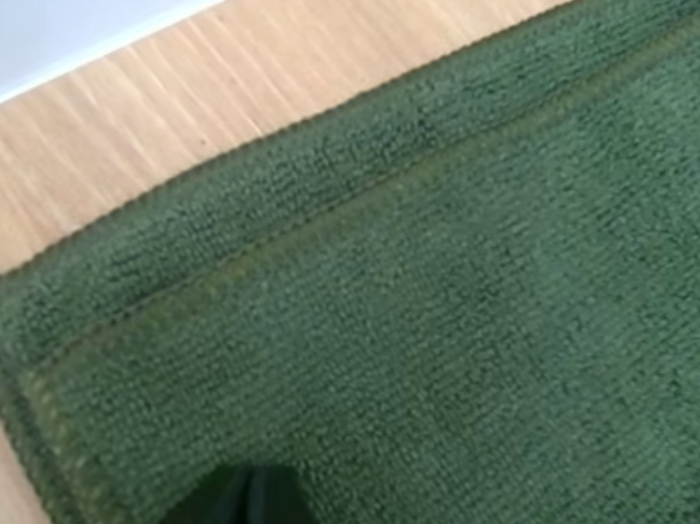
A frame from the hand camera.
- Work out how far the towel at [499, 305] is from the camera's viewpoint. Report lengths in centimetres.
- about 14.5 centimetres
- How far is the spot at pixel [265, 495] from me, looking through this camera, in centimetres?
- about 10.6 centimetres
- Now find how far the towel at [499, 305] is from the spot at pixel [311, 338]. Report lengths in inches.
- about 1.6 inches
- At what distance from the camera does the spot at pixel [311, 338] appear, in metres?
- about 0.135 metres
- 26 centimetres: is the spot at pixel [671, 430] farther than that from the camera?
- no
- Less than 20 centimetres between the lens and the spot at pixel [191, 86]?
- yes
